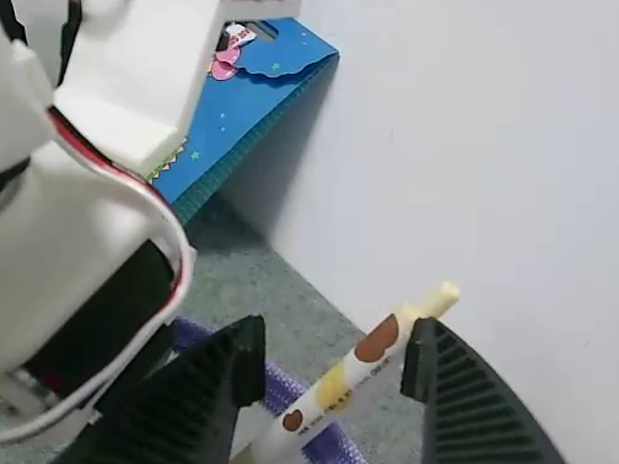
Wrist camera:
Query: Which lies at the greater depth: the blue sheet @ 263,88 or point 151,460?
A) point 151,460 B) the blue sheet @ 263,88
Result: B) the blue sheet @ 263,88
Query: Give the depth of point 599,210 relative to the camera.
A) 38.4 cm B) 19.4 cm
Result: A) 38.4 cm
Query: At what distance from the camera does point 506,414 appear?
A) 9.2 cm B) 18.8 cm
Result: A) 9.2 cm
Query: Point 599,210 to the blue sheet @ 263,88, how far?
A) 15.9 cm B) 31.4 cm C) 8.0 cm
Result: B) 31.4 cm
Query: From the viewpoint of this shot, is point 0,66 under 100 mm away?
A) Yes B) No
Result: A) Yes
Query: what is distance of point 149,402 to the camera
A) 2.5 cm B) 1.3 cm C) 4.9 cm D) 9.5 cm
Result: D) 9.5 cm
